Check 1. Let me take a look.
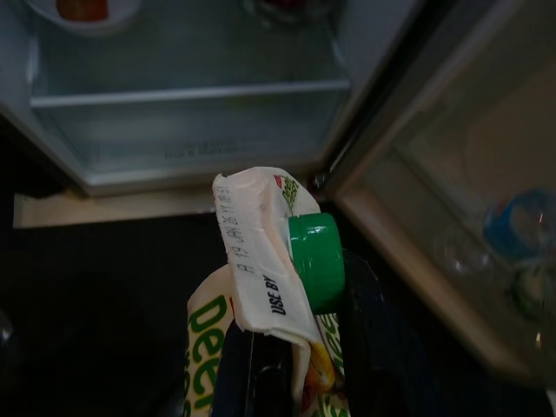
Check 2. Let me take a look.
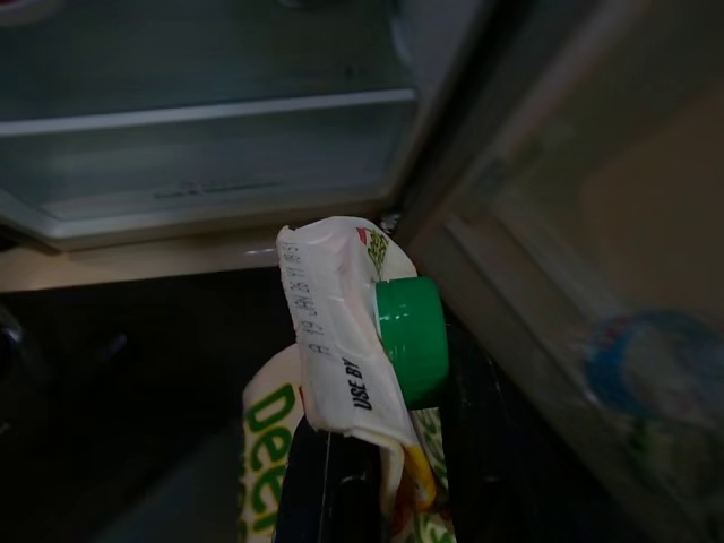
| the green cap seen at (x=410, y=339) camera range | 82 millimetres. |
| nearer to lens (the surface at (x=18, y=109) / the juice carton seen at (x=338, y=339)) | The juice carton seen at (x=338, y=339). |
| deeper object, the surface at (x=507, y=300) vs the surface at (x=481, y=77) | The surface at (x=507, y=300). |
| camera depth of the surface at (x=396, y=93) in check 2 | 423 millimetres. |
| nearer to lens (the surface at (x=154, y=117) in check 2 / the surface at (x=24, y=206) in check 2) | The surface at (x=154, y=117) in check 2. |
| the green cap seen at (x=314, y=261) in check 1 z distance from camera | 85 millimetres. |
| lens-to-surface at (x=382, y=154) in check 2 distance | 559 millimetres. |
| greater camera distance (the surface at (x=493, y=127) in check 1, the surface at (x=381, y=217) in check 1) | The surface at (x=381, y=217) in check 1. |
